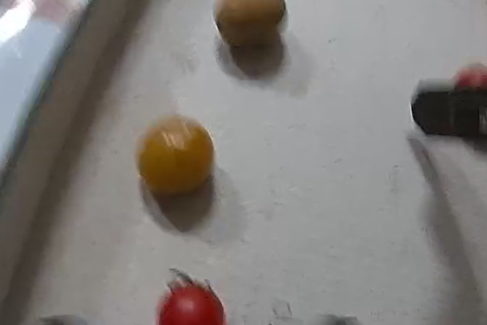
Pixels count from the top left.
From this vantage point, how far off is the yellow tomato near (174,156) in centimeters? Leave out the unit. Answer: 12.6
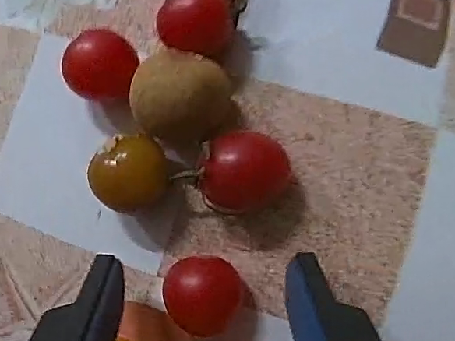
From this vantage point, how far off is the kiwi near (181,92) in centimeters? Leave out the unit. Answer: 12.1
